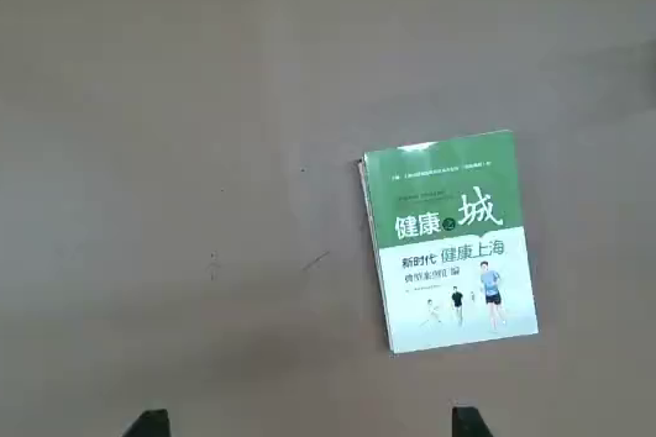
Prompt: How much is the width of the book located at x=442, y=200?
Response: approximately 176 millimeters

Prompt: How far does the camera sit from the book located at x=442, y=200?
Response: approximately 554 millimeters

